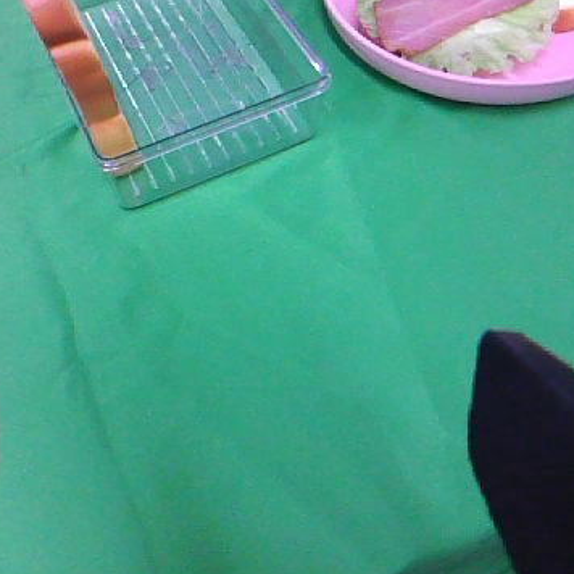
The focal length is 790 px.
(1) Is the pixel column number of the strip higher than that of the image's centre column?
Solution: yes
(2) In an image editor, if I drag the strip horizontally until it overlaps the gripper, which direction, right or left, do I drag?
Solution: left
